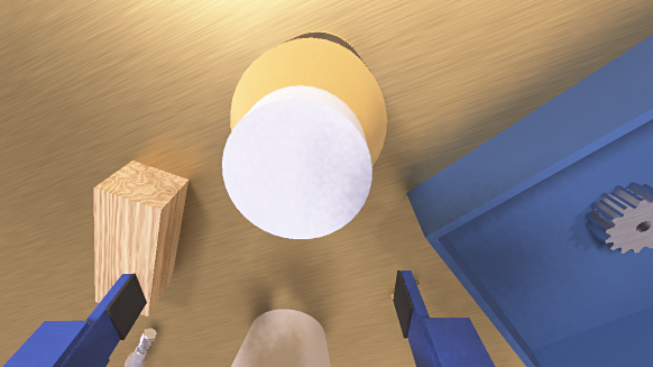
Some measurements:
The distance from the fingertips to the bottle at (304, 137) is 82mm.
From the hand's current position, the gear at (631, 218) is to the right.
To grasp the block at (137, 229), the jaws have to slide left.
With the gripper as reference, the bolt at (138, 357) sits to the left.
